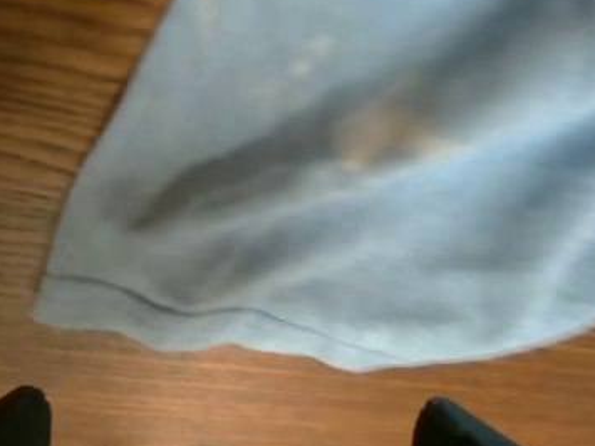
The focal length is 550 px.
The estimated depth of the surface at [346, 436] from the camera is 0.202 meters.
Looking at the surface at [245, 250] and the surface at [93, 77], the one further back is the surface at [245, 250].
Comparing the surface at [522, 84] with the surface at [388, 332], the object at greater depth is the surface at [388, 332].
